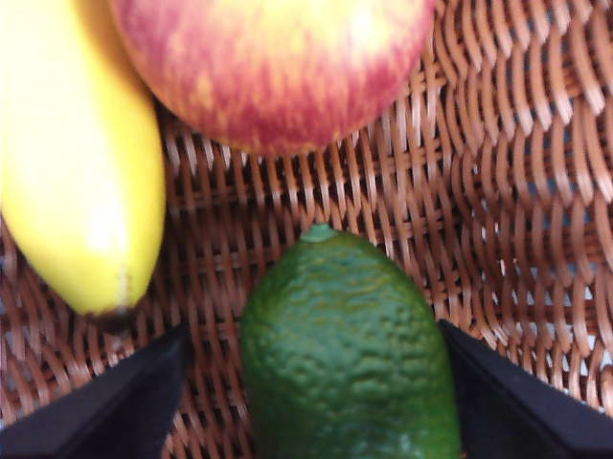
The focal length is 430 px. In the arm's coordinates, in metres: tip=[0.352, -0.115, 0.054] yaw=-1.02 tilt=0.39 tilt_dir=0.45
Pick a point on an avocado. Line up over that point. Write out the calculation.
Avocado: pixel (345, 355)
Going straight down, the gripper lands at: (317, 334)
Gap right in the picture ≈ 0.005 m
Gap up in the picture ≈ 0.002 m
Picture right, in the arm's axes = (cos(yaw), sin(yaw)) = (cos(-1.02), sin(-1.02)) = (0.523, -0.852)
Picture up, in the arm's axes = (-sin(yaw), cos(yaw)) = (0.852, 0.523)
Move = gap right × picture right + gap up × picture up = 0.005 × (0.523, -0.852) + 0.002 × (0.852, 0.523) = (0.004, -0.003) m
Target = tip + move = (0.352, -0.115) + (0.004, -0.003) = (0.356, -0.118) m
Distance to move = √(0.004² + (-0.003)²) = 0.005 m
Lined up to begin with (within 0.02 m)? 0.005 < 0.02, so yes
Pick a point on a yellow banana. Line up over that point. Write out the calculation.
Yellow banana: pixel (78, 172)
Going straight down, the gripper lands at: (317, 334)
Gap right in the picture ≈ -0.055 m
Gap up in the picture ≈ 0.042 m
Picture right, in the arm's axes = (cos(yaw), sin(yaw)) = (cos(-1.02), sin(-1.02)) = (0.523, -0.852)
Picture up, in the arm's axes = (-sin(yaw), cos(yaw)) = (0.852, 0.523)
Move = gap right × picture right + gap up × picture up = -0.055 × (0.523, -0.852) + 0.042 × (0.852, 0.523) = (0.007, 0.069) m
Target = tip + move = (0.352, -0.115) + (0.007, 0.069) = (0.359, -0.046) m
Distance to move = √(0.007² + 0.069²) = 0.069 m
Lined up to begin with (within 0.02 m)? 0.069 ≥ 0.02, so no
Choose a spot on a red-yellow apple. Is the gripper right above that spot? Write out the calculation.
Red-yellow apple: pixel (279, 67)
Going straight down, the gripper lands at: (317, 334)
Gap right in the picture ≈ -0.009 m
Gap up in the picture ≈ 0.058 m
Picture right, in the arm's axes = (cos(yaw), sin(yaw)) = (cos(-1.02), sin(-1.02)) = (0.523, -0.852)
Picture up, in the arm's axes = (-sin(yaw), cos(yaw)) = (0.852, 0.523)
Move = gap right × picture right + gap up × picture up = -0.009 × (0.523, -0.852) + 0.058 × (0.852, 0.523) = (0.045, 0.038) m
Target = tip + move = (0.352, -0.115) + (0.045, 0.038) = (0.397, -0.077) m
Distance to move = √(0.045² + 0.038²) = 0.059 m
Lined up (within 0.02 m)? 0.059 ≥ 0.02, so no
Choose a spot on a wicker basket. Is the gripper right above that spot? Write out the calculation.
Wicker basket: pixel (536, 191)
Going straight down, the gripper lands at: (317, 334)
Gap right in the picture ≈ 0.060 m
Gap up in the picture ≈ 0.040 m
Picture right, in the arm's axes = (cos(yaw), sin(yaw)) = (cos(-1.02), sin(-1.02)) = (0.523, -0.852)
Picture up, in the arm's axes = (-sin(yaw), cos(yaw)) = (0.852, 0.523)
Move = gap right × picture right + gap up × picture up = 0.060 × (0.523, -0.852) + 0.040 × (0.852, 0.523) = (0.065, -0.030) m
Target = tip + move = (0.352, -0.115) + (0.065, -0.030) = (0.417, -0.145) m
Distance to move = √(0.065² + (-0.030)²) = 0.072 m
Lined up (within 0.02 m)? 0.072 ≥ 0.02, so no
